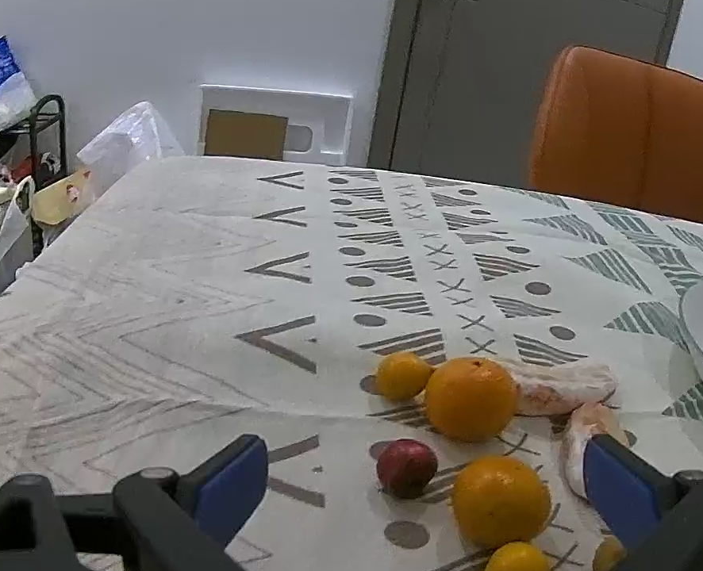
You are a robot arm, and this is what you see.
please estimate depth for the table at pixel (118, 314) 32 cm
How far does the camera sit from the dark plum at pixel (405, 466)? 23 cm
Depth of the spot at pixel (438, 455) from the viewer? 26 cm
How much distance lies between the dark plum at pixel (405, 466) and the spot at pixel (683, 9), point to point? 189 cm
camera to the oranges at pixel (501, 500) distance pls 20 cm
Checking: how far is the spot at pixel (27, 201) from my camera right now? 148 cm
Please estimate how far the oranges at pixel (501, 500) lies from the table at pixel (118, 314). 23 cm
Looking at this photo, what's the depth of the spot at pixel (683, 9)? 151 cm
